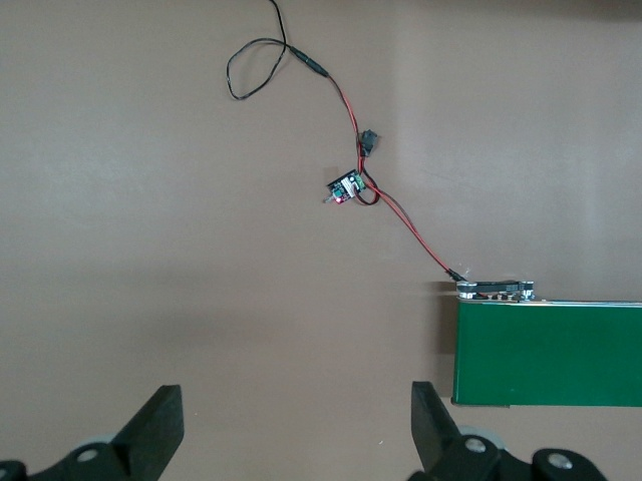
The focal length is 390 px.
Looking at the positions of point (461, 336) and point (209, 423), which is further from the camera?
point (209, 423)

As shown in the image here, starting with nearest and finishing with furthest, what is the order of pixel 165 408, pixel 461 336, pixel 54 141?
pixel 165 408 → pixel 461 336 → pixel 54 141

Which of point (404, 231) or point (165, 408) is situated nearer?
point (165, 408)

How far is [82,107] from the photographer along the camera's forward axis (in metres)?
0.588

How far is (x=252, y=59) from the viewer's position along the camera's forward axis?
0.584 metres

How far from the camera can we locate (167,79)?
0.585 meters

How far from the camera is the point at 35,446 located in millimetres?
630

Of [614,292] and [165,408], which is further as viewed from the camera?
[614,292]

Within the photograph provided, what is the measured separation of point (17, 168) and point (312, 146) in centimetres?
45.6

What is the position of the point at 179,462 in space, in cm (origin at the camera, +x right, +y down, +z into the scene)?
(-23.9, 35.9, 63.5)

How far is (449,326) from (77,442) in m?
0.635

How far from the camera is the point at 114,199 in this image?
60.0cm

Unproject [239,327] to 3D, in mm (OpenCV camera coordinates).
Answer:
(-135, 131, 618)

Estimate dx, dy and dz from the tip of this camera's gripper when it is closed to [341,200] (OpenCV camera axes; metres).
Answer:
(0.037, -0.130, 0.437)

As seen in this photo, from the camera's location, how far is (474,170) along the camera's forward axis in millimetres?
599

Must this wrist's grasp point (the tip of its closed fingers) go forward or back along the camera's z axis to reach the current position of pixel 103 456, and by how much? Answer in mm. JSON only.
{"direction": "back", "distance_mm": 63}

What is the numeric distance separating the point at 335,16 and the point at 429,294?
0.449 metres

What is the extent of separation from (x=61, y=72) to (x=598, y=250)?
87.4cm

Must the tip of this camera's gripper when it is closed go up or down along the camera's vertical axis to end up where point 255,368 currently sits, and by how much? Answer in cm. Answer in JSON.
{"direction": "down", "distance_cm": 13.6}

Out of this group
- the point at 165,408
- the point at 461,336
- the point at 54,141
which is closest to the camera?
the point at 165,408

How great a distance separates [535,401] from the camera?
1.820 feet

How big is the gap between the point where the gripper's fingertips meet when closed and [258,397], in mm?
508

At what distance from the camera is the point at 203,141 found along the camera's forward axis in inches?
23.38

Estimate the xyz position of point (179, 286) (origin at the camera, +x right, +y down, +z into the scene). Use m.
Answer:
(-0.229, 0.065, 0.612)

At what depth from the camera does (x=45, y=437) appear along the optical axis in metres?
0.629

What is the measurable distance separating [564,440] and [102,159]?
0.867 meters

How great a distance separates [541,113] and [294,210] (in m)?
0.408
